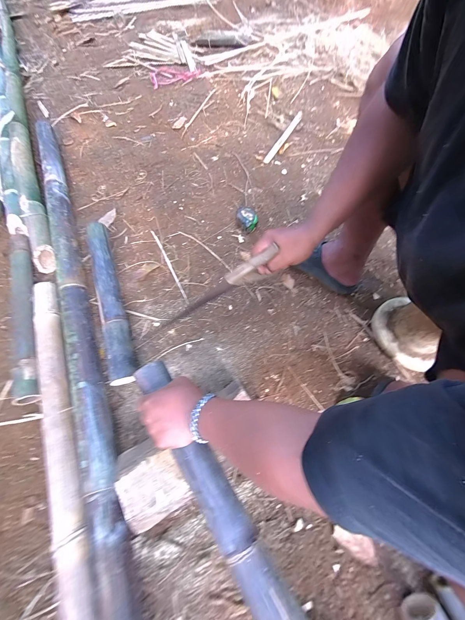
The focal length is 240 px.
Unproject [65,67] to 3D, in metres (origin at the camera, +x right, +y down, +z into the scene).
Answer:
(-0.989, -1.435, 1.439)

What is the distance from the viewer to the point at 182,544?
47.5cm

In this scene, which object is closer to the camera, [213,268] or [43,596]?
[43,596]

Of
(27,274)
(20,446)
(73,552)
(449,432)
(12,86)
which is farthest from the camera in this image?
(12,86)

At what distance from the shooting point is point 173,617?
428 mm

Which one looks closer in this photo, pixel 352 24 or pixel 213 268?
pixel 213 268

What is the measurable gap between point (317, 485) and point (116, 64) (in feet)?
6.922

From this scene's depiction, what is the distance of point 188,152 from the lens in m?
1.007

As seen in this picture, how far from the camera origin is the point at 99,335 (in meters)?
0.676

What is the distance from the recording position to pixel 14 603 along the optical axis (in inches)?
17.31

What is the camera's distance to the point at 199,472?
0.381 metres

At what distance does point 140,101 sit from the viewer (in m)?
1.215

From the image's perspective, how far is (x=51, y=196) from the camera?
2.736ft

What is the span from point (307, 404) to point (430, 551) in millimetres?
458

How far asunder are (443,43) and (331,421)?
309 mm

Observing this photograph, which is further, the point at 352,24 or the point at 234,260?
the point at 352,24

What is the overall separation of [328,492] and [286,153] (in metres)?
1.131

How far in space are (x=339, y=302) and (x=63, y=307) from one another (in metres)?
0.749

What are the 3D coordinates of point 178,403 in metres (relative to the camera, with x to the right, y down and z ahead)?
(-0.085, 0.147, 0.382)

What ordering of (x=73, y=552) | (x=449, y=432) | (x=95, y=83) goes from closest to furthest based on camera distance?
(x=449, y=432) < (x=73, y=552) < (x=95, y=83)

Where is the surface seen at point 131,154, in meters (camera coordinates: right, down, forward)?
(-0.429, -0.661, 1.034)

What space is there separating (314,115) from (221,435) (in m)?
1.386

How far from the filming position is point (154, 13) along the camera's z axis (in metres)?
1.644
